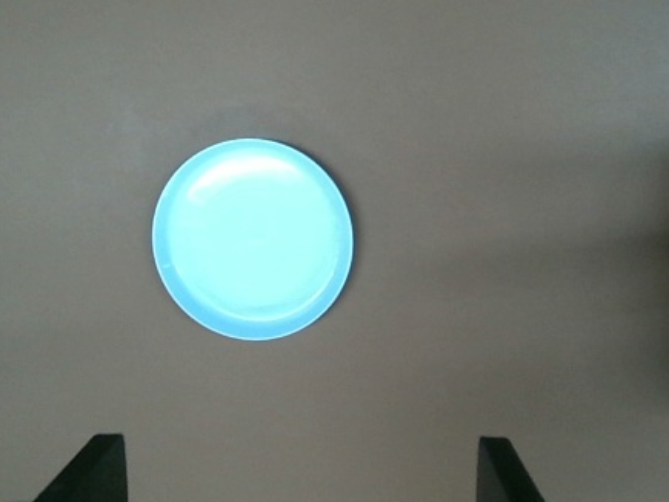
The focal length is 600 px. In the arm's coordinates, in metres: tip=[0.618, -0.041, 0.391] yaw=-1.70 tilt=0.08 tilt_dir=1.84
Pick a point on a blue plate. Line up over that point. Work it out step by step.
Blue plate: pixel (252, 237)
Going straight down, the gripper lands at: (360, 260)
Error right in the image ≈ -0.100 m
Error up in the image ≈ 0.023 m
Image right, in the arm's axes = (cos(yaw), sin(yaw)) = (cos(-1.70), sin(-1.70)) = (-0.129, -0.992)
Image up, in the arm's axes = (-sin(yaw), cos(yaw)) = (0.992, -0.129)
Move = error right × image right + error up × image up = -0.100 × (-0.129, -0.992) + 0.023 × (0.992, -0.129) = (0.036, 0.096) m
Goal = tip + move = (0.618, -0.041) + (0.036, 0.096) = (0.654, 0.055) m
Length of the move = √(0.036² + 0.096²) = 0.103 m
Lined up before moving (within 0.02 m)? 0.103 ≥ 0.02, so no
